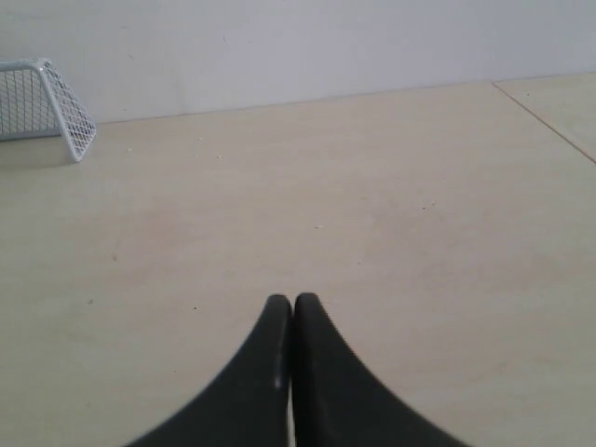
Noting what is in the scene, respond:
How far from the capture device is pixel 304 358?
0.09 meters

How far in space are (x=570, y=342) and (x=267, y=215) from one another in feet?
0.89

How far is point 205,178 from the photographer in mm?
524

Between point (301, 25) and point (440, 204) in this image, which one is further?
point (301, 25)

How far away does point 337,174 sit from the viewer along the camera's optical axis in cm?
51.2

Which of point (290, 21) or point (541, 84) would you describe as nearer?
point (290, 21)

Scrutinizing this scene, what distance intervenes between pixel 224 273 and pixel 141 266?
0.251 feet

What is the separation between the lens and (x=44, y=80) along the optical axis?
0.51 meters

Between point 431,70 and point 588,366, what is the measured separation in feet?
1.60

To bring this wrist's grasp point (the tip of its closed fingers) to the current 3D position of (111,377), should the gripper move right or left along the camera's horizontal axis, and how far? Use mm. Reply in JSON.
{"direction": "left", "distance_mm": 125}

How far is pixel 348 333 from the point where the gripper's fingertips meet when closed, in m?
0.22

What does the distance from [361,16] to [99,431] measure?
556mm

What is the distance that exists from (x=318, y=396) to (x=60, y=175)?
558mm

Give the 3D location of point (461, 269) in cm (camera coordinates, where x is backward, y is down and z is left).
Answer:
(-37.8, 5.3, -13.5)

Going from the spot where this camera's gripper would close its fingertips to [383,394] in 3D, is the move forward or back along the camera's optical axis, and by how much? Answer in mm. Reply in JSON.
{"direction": "back", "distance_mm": 47}

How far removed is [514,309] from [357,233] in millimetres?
144

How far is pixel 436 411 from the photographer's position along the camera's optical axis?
0.28m

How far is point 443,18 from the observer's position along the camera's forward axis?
2.075ft

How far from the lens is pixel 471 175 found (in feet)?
1.62

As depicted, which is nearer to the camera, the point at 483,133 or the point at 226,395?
the point at 226,395

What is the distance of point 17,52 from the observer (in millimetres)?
603

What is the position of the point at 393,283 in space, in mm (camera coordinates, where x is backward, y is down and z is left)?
(-368, 63, -77)

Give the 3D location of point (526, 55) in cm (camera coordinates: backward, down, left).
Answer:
(-68.0, -22.0, -33.7)

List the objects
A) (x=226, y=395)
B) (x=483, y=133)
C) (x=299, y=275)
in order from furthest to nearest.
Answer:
(x=483, y=133) > (x=299, y=275) > (x=226, y=395)

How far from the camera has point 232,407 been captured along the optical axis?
0.223 ft

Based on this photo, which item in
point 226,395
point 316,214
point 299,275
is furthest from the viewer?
point 316,214

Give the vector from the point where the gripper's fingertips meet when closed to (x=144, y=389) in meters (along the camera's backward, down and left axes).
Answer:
(-0.184, 0.090, 0.099)
